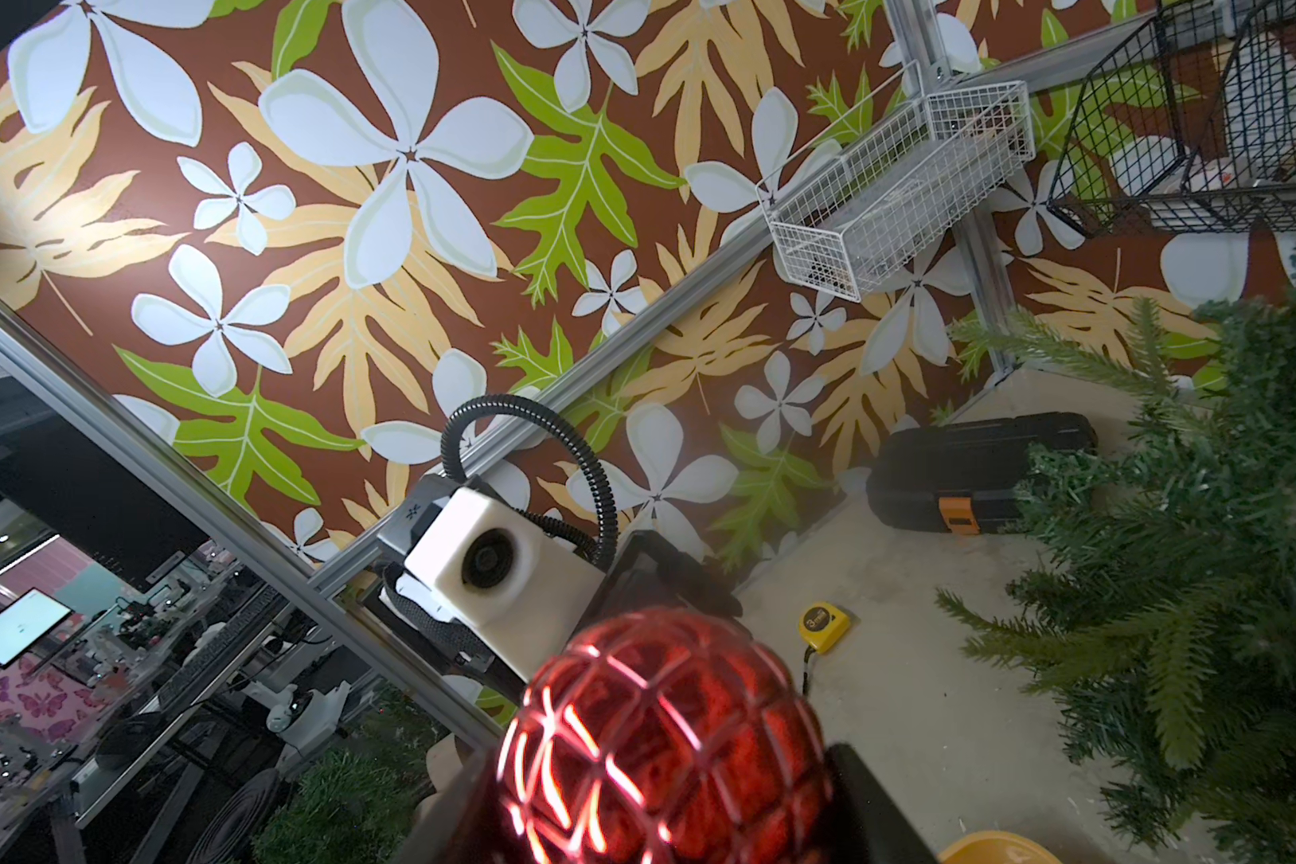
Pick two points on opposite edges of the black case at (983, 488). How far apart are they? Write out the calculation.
True size: about 14.2 cm
Opposite edges: (976, 422), (989, 531)
Size in the image = sqrt((989 - 976)^2 + (531 - 422)^2) = 110 px
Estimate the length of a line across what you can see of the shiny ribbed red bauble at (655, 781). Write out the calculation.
True size: about 4.8 cm
Opposite edges: (496, 781), (830, 781)
Size in the image = 830 - 496 = 334 px
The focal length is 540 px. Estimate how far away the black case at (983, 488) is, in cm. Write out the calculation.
Depth = focal length * true size / size in the image = 540 * 14.2 / 110 = 69.7 cm
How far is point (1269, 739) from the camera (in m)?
0.275
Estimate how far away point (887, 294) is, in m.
0.810
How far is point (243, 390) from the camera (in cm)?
61.2
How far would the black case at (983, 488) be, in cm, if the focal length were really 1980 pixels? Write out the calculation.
Depth = focal length * true size / size in the image = 1980 * 14.2 / 110 = 255.6 cm
